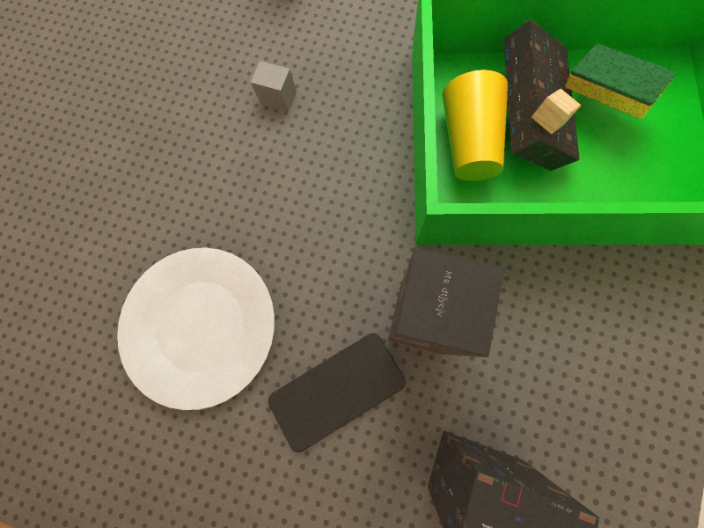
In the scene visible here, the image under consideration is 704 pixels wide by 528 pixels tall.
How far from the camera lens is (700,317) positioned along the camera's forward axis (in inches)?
18.99

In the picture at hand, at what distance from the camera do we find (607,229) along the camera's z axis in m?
0.445

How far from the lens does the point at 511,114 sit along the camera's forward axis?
49.0 centimetres

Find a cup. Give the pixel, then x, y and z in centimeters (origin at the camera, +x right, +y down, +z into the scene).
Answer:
(476, 123), at (14.9, -16.8, 47.2)

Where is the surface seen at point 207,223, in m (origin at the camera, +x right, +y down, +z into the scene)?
(-0.201, -0.057, 0.548)

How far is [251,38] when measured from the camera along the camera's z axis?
1.999 feet

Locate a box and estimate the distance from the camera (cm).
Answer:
(529, 89), 47.4 cm

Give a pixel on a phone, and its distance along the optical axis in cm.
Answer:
(335, 392), 48.2 cm

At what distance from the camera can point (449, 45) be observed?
562mm

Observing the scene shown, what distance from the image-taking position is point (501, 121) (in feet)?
1.569

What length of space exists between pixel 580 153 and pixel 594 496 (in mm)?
424

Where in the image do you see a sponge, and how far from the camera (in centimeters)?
(619, 80), 47.0 centimeters

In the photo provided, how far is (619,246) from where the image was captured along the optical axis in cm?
50.6

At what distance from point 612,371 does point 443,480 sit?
0.820ft

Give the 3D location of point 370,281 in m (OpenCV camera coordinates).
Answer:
(0.024, 0.022, 0.517)

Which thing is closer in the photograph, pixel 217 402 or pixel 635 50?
pixel 217 402

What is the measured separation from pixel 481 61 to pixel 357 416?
0.521 meters

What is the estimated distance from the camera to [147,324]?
51.5 centimetres

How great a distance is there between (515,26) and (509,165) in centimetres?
18.3

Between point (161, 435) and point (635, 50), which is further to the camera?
point (635, 50)
